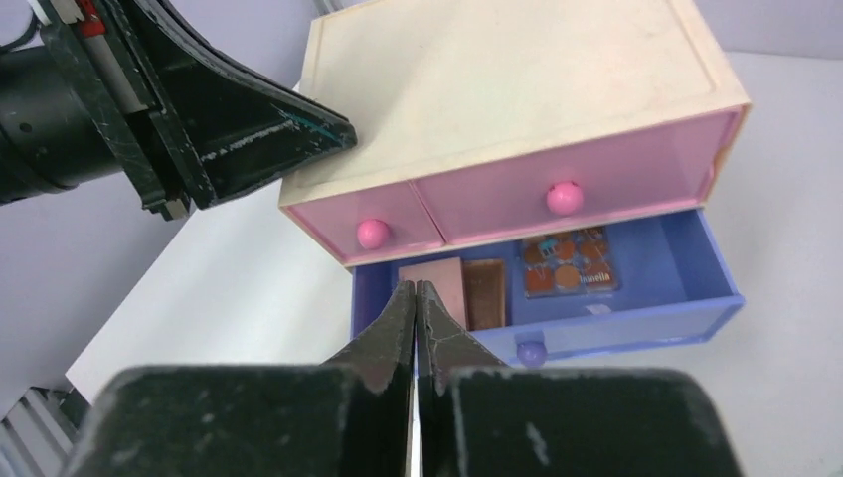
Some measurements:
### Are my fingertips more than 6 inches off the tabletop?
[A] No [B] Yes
B

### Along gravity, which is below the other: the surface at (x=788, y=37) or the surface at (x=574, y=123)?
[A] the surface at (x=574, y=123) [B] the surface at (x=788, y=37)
B

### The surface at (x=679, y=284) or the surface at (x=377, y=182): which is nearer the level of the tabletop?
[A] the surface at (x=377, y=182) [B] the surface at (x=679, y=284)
B

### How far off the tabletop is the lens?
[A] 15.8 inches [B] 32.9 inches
A

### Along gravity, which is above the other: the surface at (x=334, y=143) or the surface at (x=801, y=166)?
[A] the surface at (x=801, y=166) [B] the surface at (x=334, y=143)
B

